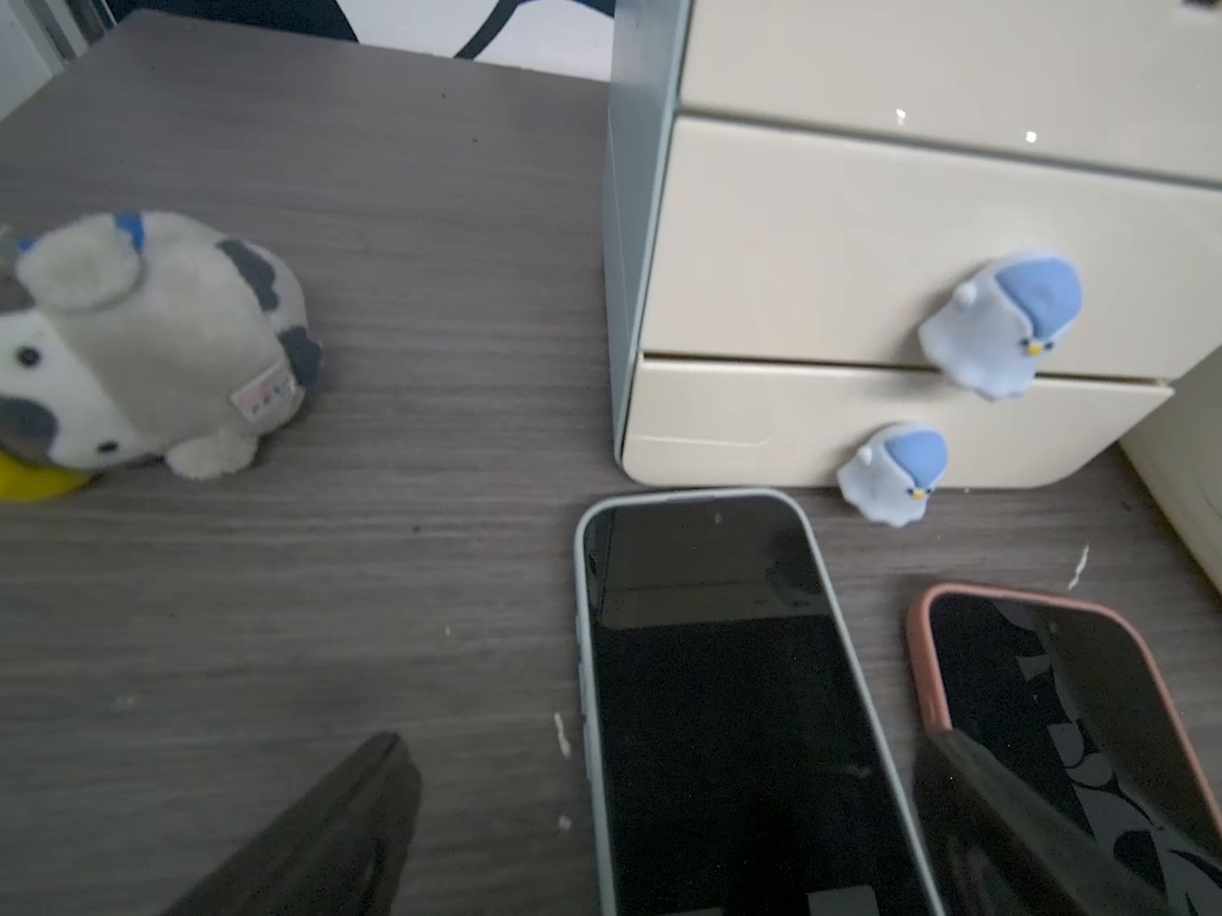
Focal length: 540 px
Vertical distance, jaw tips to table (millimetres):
41
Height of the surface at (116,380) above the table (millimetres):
39
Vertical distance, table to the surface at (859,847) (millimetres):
0
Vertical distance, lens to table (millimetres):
145
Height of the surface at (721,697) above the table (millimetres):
0
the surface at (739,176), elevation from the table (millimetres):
100
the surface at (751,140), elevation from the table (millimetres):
106
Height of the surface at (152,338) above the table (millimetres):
46
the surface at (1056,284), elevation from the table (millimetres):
90
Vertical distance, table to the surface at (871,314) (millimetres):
73
